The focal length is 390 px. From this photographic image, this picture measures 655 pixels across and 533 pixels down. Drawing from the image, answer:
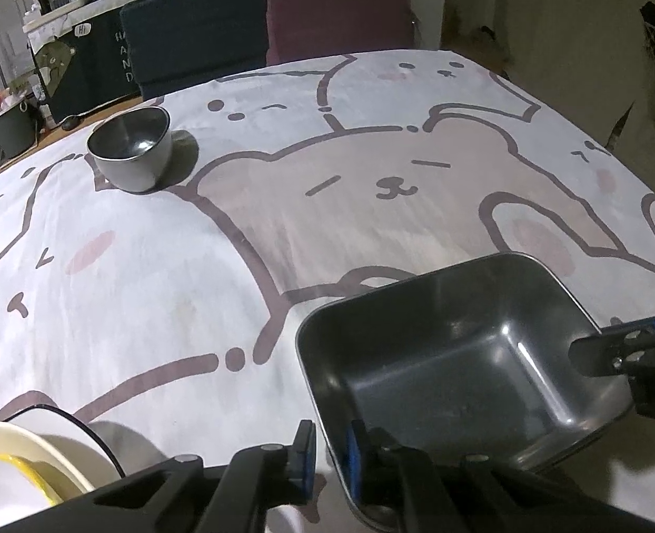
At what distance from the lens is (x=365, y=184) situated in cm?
32.1

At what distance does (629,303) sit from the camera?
240mm

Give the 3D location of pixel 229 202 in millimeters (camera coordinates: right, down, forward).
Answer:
(-79, -54, 311)

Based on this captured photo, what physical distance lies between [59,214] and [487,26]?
10.570 ft

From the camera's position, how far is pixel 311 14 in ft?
5.078

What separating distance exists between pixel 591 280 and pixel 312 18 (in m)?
1.778

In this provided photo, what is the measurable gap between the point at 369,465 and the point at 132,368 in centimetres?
17.7

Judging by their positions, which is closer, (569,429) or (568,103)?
(569,429)

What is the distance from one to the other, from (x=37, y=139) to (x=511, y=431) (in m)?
2.321

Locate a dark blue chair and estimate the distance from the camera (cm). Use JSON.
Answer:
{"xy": [196, 23], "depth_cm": 87.9}

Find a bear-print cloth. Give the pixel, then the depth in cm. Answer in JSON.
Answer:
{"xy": [385, 181], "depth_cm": 32.4}

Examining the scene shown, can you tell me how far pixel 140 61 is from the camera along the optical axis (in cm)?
90.4

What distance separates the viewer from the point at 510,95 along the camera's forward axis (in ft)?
1.546

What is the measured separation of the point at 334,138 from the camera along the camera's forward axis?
373 mm

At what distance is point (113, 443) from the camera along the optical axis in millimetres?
182

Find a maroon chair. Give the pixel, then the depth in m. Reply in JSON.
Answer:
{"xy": [338, 12], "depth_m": 1.606}

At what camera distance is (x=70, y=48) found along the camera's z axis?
1.390 metres

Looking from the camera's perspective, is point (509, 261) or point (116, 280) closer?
point (509, 261)

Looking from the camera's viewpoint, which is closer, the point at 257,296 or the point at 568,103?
the point at 257,296

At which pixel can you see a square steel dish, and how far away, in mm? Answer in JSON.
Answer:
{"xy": [443, 355], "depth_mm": 202}

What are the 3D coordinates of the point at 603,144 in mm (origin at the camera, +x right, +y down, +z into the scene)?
(1716, -864, 1963)

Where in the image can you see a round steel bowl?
(130, 152)
